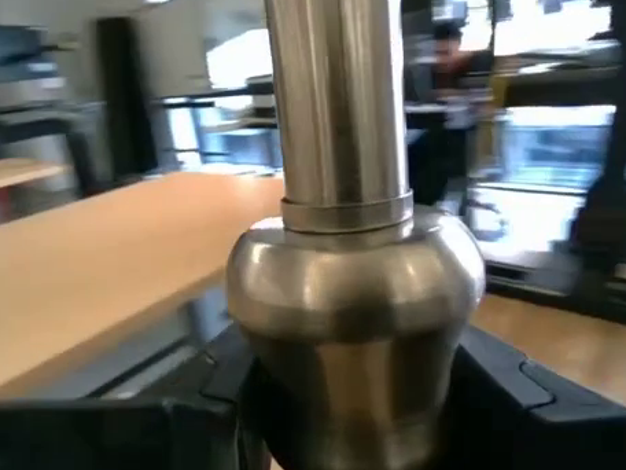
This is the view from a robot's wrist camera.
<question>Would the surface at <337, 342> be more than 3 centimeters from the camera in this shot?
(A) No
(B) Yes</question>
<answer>B</answer>
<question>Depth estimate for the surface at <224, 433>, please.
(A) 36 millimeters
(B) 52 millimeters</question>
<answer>B</answer>
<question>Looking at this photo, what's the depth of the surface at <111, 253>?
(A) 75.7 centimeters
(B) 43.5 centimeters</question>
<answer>A</answer>
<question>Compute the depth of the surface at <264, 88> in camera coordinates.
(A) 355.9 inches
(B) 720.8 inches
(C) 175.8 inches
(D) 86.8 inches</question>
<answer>D</answer>
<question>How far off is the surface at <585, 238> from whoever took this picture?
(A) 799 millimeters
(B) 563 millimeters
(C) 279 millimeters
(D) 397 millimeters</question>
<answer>B</answer>
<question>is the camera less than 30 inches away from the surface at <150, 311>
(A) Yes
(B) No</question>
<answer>A</answer>
